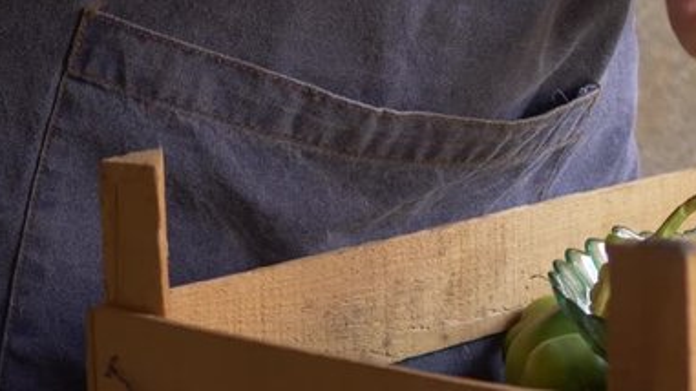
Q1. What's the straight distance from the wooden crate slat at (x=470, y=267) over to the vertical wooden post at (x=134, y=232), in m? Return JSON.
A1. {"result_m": 0.23}

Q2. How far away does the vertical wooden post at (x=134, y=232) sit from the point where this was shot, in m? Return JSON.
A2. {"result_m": 1.27}

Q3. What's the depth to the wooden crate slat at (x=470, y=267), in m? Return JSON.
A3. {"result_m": 1.45}

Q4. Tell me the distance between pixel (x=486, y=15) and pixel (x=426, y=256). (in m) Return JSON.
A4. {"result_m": 0.13}

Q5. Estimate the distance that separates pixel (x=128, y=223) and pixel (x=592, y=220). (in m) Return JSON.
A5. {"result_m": 0.33}

